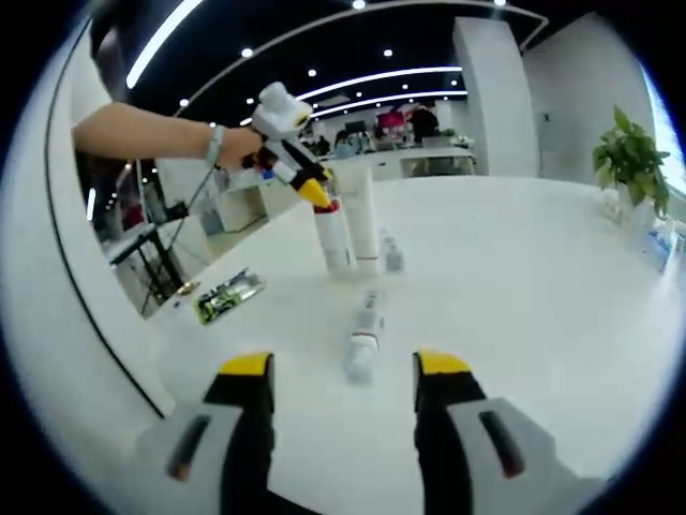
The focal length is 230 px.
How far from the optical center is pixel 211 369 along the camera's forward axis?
245 mm

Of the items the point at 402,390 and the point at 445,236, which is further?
the point at 445,236

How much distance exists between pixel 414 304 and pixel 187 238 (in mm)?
2075

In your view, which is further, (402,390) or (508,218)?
(508,218)

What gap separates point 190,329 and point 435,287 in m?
0.435

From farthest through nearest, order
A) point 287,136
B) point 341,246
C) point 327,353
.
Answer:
point 341,246 > point 287,136 > point 327,353

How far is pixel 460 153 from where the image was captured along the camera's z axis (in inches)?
79.03

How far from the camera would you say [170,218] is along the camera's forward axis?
3.458 metres

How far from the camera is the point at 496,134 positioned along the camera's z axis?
1.791 meters

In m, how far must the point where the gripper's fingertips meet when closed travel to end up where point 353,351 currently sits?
0.103

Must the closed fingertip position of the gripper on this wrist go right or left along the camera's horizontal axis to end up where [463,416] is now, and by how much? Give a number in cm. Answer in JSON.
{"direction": "right", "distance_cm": 2.5}

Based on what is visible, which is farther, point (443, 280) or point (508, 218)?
point (508, 218)

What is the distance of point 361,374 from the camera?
0.214 m

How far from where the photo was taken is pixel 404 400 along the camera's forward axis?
0.176 meters

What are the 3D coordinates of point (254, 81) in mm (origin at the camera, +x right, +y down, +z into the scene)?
(-1690, -3263, 3023)

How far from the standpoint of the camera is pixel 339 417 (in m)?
0.173

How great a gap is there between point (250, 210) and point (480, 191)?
3.699 metres

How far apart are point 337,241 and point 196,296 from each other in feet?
1.194

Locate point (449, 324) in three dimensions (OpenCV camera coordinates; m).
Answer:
(0.128, 0.085, 0.244)

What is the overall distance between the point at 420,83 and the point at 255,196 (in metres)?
4.916

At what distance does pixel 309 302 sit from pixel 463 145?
4.801m

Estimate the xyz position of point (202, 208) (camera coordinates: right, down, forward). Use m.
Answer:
(-2.698, -0.873, 3.577)

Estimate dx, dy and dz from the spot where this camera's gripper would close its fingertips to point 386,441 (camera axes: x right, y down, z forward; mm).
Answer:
(25, 106, 14)

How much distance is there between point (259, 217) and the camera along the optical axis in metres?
3.838

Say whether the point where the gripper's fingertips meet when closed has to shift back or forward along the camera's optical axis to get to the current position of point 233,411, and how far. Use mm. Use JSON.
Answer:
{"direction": "back", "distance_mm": 77}

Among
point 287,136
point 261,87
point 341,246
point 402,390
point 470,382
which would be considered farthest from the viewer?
point 261,87

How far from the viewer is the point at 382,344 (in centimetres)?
24.6
